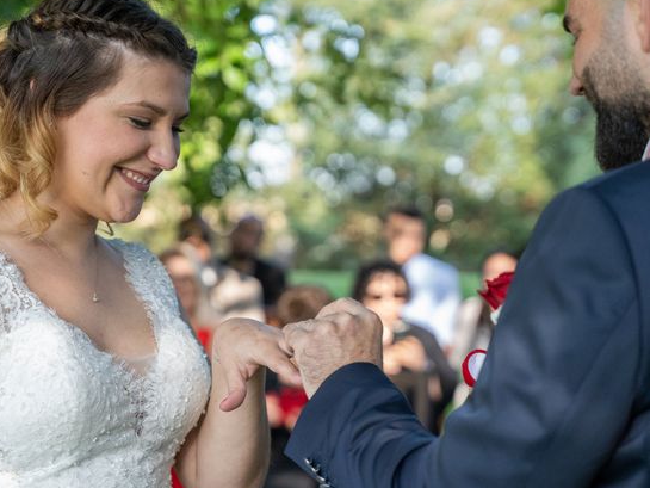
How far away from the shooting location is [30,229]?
2705 millimetres

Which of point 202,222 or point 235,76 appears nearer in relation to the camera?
point 235,76

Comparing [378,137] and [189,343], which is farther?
[378,137]

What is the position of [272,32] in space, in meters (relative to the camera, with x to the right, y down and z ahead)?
(-0.34, -1.38, 7.13)

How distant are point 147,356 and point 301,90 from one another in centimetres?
659

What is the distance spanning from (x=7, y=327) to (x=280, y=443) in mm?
3137

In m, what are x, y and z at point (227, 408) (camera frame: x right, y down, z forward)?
(-0.23, 0.39, 2.58)

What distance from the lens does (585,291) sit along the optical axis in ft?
4.93

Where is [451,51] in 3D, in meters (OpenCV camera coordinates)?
(4.24, -6.45, 36.55)

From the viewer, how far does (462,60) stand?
3671cm

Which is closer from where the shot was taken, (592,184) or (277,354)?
(592,184)

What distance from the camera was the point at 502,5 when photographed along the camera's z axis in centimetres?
3627

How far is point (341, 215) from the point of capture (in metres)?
38.8

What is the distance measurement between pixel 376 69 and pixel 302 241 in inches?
1173

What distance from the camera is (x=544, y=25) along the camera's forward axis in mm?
33912

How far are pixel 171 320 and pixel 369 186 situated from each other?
3518 centimetres

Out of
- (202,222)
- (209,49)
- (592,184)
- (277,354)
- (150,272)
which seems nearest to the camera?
(592,184)

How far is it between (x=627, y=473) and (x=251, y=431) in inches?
57.2

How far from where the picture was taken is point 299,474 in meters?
5.52

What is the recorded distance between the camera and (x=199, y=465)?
2935mm

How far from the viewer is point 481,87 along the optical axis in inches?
1404

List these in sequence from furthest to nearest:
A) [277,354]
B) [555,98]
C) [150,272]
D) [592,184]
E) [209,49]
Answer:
[555,98] → [209,49] → [150,272] → [277,354] → [592,184]

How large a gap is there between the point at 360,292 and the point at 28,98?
436 cm
